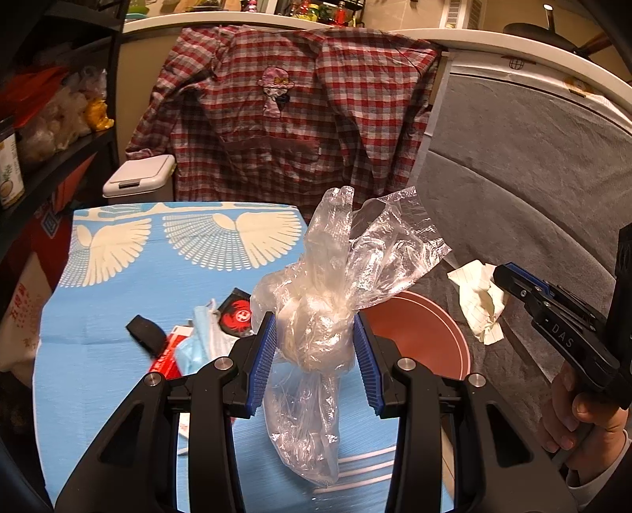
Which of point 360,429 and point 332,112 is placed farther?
point 332,112

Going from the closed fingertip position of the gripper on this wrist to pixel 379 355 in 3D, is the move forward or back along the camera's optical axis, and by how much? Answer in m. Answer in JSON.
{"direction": "back", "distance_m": 0.048}

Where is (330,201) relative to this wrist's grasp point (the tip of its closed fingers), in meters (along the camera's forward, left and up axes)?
(0.007, -0.008, 0.067)

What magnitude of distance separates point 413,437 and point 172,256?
1.300ft

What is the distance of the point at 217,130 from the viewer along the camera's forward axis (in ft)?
2.009

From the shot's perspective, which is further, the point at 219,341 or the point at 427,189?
the point at 427,189

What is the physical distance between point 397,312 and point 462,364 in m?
0.173

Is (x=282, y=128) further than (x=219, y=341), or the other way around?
(x=282, y=128)

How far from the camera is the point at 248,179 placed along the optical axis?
2.405ft

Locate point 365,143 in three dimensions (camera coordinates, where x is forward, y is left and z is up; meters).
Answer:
(0.503, -0.111, 0.259)

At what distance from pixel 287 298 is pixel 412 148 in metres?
0.526

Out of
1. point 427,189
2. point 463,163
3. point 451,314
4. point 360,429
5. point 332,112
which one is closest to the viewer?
point 360,429

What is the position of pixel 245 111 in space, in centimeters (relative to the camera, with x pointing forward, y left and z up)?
(59.4, 20.5, 42.3)

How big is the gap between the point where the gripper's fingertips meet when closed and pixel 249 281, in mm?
234

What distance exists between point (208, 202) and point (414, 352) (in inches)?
21.30

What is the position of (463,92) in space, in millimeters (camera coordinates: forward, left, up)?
(337, -293, 331)

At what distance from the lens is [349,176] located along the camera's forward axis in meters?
0.592

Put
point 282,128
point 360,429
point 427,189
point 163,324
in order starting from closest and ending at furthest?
point 360,429 < point 163,324 < point 427,189 < point 282,128

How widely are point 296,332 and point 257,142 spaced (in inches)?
25.93

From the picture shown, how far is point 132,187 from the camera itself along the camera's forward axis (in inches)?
18.02

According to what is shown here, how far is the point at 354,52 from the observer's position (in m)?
0.417

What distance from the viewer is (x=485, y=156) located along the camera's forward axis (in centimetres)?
33.2

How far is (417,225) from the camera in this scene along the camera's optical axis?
0.440 ft

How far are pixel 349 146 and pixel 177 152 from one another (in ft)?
1.701

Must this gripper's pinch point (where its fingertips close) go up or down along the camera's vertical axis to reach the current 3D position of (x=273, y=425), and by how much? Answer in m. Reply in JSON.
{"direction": "down", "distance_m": 0.072}

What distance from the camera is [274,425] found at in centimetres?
12.6

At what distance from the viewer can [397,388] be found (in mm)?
67
